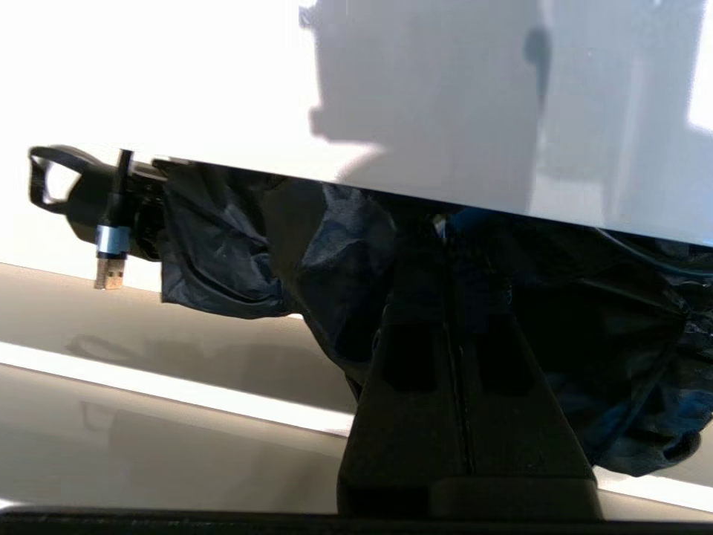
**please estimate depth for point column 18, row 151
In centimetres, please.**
25.6 centimetres

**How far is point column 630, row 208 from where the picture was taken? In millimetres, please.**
79 millimetres

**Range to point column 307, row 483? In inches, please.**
7.2 inches

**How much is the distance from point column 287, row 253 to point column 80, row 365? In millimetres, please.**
141 millimetres

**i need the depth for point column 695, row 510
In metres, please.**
0.176 metres

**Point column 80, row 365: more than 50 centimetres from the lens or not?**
no

